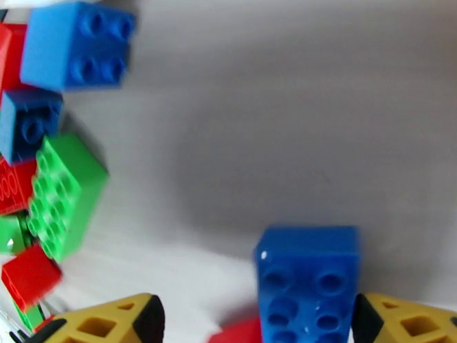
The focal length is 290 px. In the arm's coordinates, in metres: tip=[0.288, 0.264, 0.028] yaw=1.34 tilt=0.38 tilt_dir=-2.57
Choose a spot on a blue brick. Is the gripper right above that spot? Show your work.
Blue brick: pixel (307, 265)
Where the gripper would land: (269, 311)
Gap right in the image ≈ 0.012 m
Gap up in the image ≈ 0.022 m
Image right, in the arm's axes = (cos(yaw), sin(yaw)) = (cos(1.34), sin(1.34)) = (0.229, 0.973)
Image up, in the arm's axes = (-sin(yaw), cos(yaw)) = (-0.973, 0.229)
Move = gap right · image right + gap up · image up = 0.012 · (0.229, 0.973) + 0.022 · (-0.973, 0.229) = (-0.019, 0.017) m
Goal = tip + move = (0.288, 0.264) + (-0.019, 0.017) = (0.269, 0.281) m
Length of the move = √((-0.019)² + 0.017²) = 0.025 m
Lined up (within 0.02 m)? 0.025 ≥ 0.02, so no
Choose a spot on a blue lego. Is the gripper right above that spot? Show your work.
Blue lego: pixel (76, 45)
Where the gripper would land: (269, 311)
Gap right in the image ≈ -0.061 m
Gap up in the image ≈ 0.092 m
Image right, in the arm's axes = (cos(yaw), sin(yaw)) = (cos(1.34), sin(1.34)) = (0.229, 0.973)
Image up, in the arm's axes = (-sin(yaw), cos(yaw)) = (-0.973, 0.229)
Move = gap right · image right + gap up · image up = -0.061 · (0.229, 0.973) + 0.092 · (-0.973, 0.229) = (-0.103, -0.038) m
Goal = tip + move = (0.288, 0.264) + (-0.103, -0.038) = (0.185, 0.226) m
Length of the move = √((-0.103)² + (-0.038)²) = 0.110 m
Lined up (within 0.02 m)? 0.110 ≥ 0.02, so no
